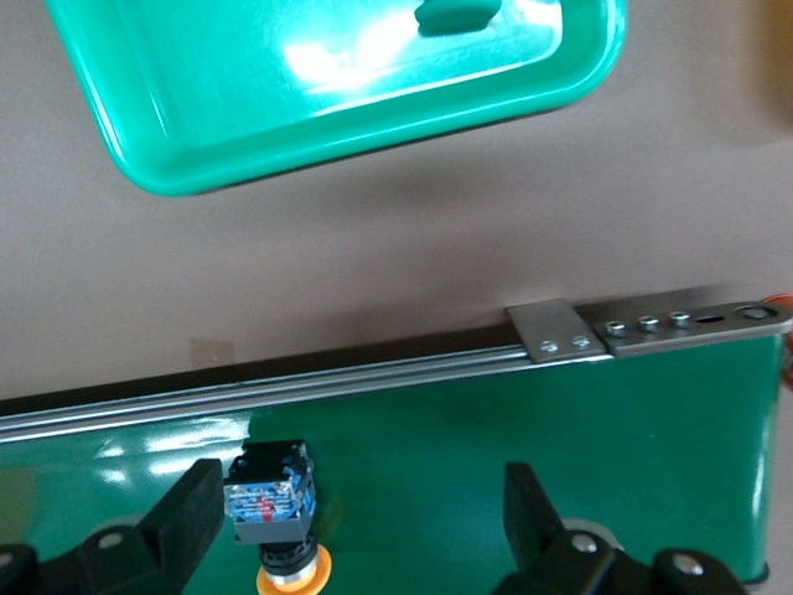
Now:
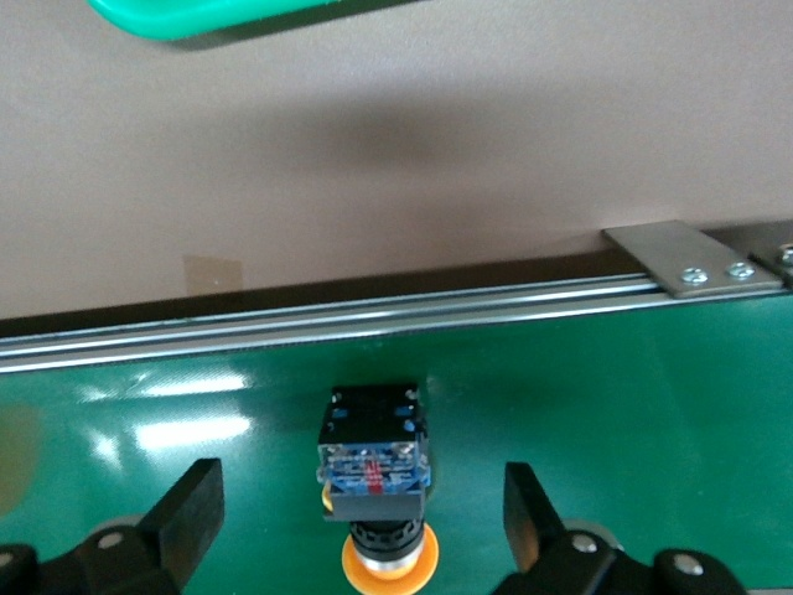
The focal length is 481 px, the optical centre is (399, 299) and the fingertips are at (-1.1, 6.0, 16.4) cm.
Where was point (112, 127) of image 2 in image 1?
[138, 248]
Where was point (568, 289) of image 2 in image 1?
[454, 359]
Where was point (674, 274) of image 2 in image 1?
[537, 345]
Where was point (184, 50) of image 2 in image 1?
[189, 196]
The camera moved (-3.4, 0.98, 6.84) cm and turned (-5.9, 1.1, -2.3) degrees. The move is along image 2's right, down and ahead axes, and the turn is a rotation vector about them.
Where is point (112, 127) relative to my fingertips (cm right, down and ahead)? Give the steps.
In image 1: (138, 248)
Lens distortion: small
With the camera's turn undone = (138, 248) rotated by (5.9, -1.1, 2.3) degrees = (124, 185)
Parallax in y = 185 - 127 = 58 px
Pixels from centre = 185 - 299 = -114 px
Depth = (focal length × move down - pixels from centre × move ahead) / parallax = (481 × 0.98 - (-114) × 6.84) / 58 = (471.38 - (-779.76)) / 58 = 1251.14 / 58 = 21.6 cm
Right of the camera ≈ -13.1 cm
Down from the camera ≈ -7.9 cm
From the fingertips = (right, down, depth) - fingertips = (-13.1, -7.9, 21.6) - (-1.1, 6.0, 16.4) = (-12.0, -13.9, 5.2) cm
Between the fingers? no
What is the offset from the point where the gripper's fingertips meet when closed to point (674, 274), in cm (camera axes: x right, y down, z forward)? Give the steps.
In image 1: (537, 345)
Lens distortion: small
With the camera's turn undone = (537, 345) rotated by (5.9, -1.1, 2.3) degrees = (525, 300)
Parallax in x = 525 - 674 = -149 px
Pixels from centre = 525 - 399 = 126 px
Depth = (focal length × move right - pixels from centre × move ahead) / parallax = (481 × (-3.4) - 126 × 6.84) / (-149) = (-1635.4 - 861.84) / (-149) = -2497.24 / (-149) = 16.8 cm
Right of the camera = (x - centre x) × depth / focal length = (674 - 399) × 16.8 / 481 = 9.6 cm
Down from the camera = (y - centre y) × depth / focal length = (274 - 299) × 16.8 / 481 = -0.9 cm
From the fingertips = (right, down, depth) - fingertips = (9.6, -0.9, 16.8) - (-1.1, 6.0, 16.4) = (10.7, -6.9, 0.4) cm
Between the fingers? no
